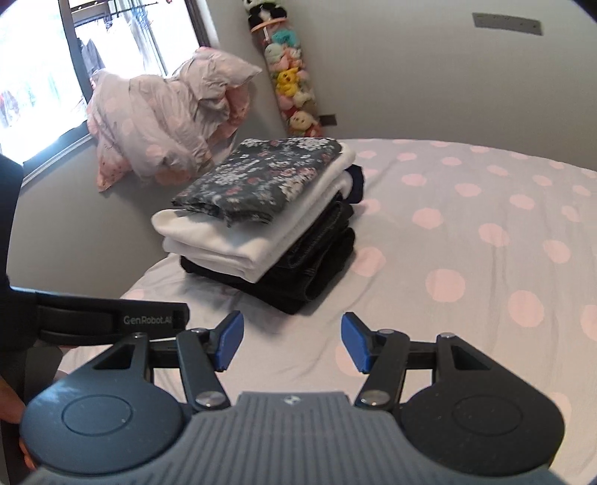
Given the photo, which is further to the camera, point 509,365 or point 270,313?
point 270,313

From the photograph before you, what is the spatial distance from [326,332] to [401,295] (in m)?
0.136

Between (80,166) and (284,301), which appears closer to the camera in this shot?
(284,301)

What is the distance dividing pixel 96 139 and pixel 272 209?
1.237 meters

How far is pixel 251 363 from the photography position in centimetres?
40.1

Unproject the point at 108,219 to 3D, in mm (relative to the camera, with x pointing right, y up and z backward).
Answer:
(-934, 147, -1169)

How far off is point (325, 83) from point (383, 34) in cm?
58.1

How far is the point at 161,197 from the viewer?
1.380 metres

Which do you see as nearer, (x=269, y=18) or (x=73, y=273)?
(x=73, y=273)

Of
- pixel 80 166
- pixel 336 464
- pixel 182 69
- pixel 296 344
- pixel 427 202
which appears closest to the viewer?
pixel 336 464

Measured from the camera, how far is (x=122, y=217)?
122.7cm

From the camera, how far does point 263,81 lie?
174.9 centimetres

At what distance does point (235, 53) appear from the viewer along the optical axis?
1.503m

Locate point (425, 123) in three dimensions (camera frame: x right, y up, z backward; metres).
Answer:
(0.822, 0.784, -1.483)

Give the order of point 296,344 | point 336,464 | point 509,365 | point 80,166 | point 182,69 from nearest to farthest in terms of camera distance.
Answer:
1. point 336,464
2. point 509,365
3. point 296,344
4. point 80,166
5. point 182,69

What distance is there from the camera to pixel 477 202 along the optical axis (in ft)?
1.801

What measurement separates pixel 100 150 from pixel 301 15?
5.075 feet

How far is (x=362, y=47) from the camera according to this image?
139.4 cm

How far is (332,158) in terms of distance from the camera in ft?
1.532

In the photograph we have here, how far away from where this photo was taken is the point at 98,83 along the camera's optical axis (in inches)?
36.59

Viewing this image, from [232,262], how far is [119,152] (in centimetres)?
106.9

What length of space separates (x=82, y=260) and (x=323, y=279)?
1275 mm

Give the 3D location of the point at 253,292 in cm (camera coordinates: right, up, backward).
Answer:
(-7.3, -7.8, -49.3)
